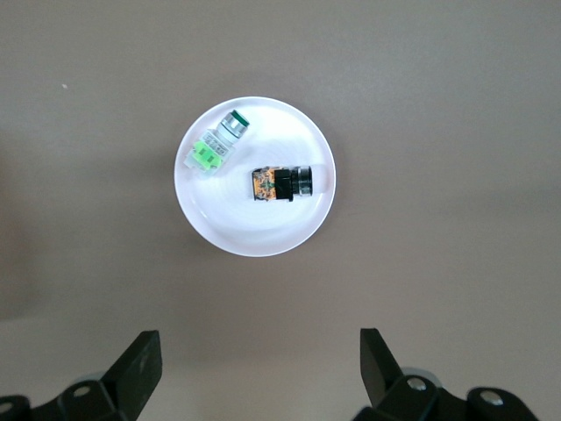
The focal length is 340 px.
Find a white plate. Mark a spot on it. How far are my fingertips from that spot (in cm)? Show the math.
Where the fingertips would meet: at (260, 335), depth ≈ 16.4 cm
White plate: at (244, 225), depth ≈ 41.7 cm
Forward = object depth - fingertip depth = 41.7 - 16.4 = 25.3 cm
Right of the fingertips ≈ -3.6 cm
Down from the fingertips ≈ -4.3 cm
Total distance = √(forward² + right² + down²) = √(25.3² + (-3.6)² + (-4.3)²) = 25.9 cm
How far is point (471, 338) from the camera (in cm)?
45.5
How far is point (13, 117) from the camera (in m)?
0.390
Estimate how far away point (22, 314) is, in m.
0.457
